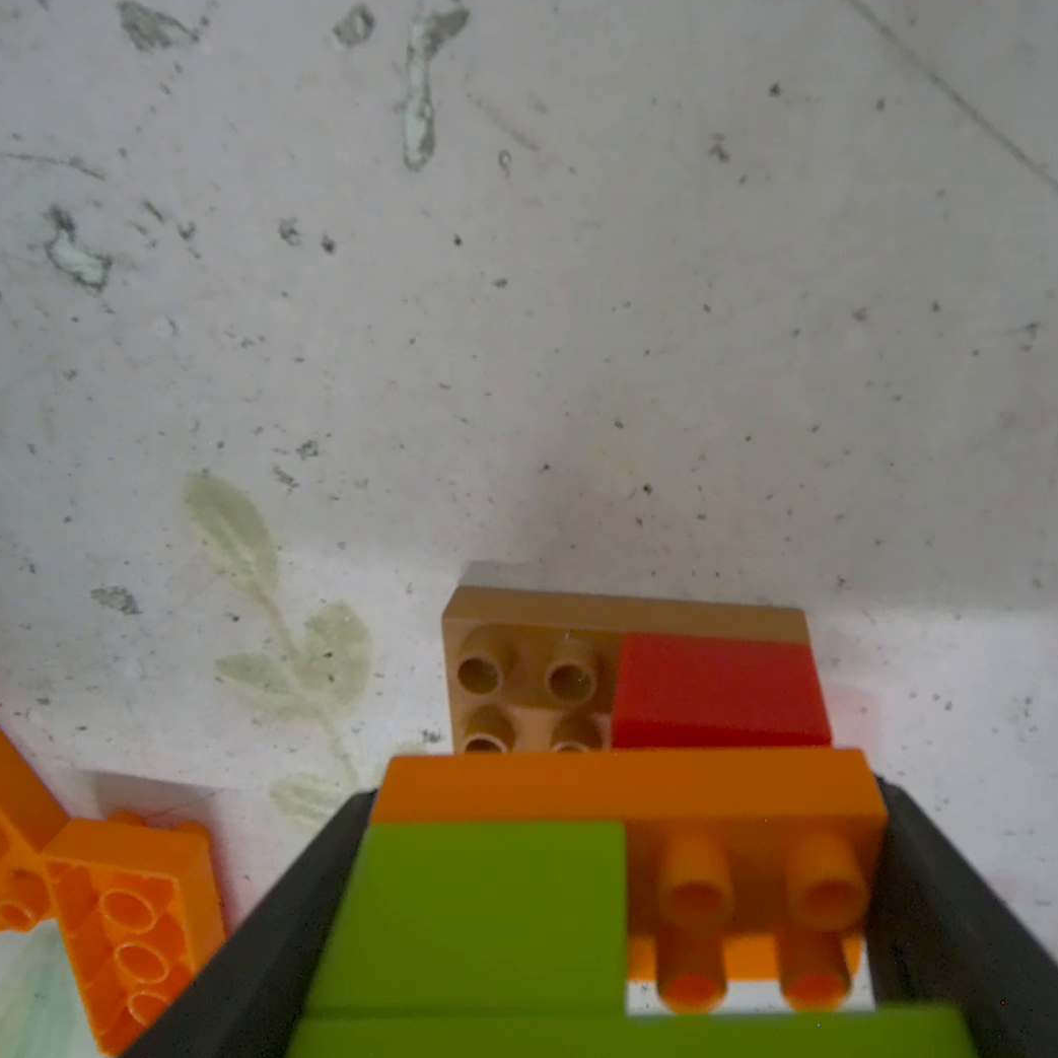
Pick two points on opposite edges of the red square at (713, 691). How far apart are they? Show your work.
Actual size: about 3.2 cm
Edges: (617, 691), (822, 691)
Apparent size = 822 - 617 = 205 px
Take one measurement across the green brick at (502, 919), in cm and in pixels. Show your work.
Actual size: about 3.1 cm
Edges: (334, 922), (625, 917)
Apparent size = sqrt((625 - 334)^2 + (922 - 917)^2) = 291 px
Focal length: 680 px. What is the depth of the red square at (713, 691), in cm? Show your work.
Distance = focal length * actual size / apparent size = 680 * 3.2 / 205 = 10.6 cm
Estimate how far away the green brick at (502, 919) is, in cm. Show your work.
Distance = focal length * actual size / apparent size = 680 * 3.1 / 291 = 7.2 cm
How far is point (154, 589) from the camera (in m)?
0.14
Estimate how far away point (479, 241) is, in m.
0.11
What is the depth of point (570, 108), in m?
0.10
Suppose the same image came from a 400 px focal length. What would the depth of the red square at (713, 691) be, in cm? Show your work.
Distance = focal length * actual size / apparent size = 400 * 3.2 / 205 = 6.2 cm
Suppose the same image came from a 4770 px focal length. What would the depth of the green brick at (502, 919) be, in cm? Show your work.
Distance = focal length * actual size / apparent size = 4770 * 3.1 / 291 = 50.8 cm
